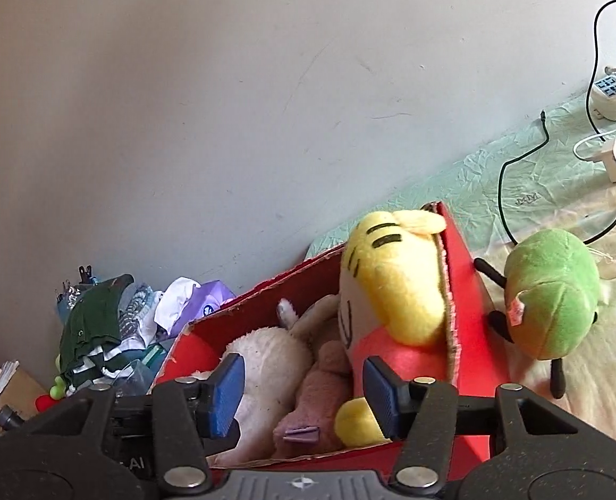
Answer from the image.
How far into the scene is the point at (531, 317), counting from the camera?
Approximately 0.198 meters
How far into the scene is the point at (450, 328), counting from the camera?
Approximately 0.172 meters
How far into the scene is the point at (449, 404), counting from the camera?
Approximately 0.081 meters
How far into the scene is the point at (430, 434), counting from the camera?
Approximately 0.069 meters
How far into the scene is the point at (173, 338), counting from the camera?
Approximately 0.679 meters
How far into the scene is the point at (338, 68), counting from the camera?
Approximately 0.590 meters
